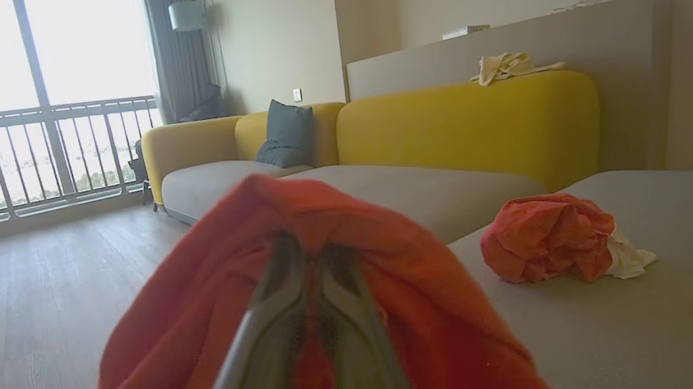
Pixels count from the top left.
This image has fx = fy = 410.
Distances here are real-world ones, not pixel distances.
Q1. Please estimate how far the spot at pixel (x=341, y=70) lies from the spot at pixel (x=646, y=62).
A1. 1.53 m

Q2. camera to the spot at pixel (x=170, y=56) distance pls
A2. 3.51 m

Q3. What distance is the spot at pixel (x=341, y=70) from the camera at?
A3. 2.42 m

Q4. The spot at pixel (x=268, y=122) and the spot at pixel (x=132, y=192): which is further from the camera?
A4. the spot at pixel (x=132, y=192)

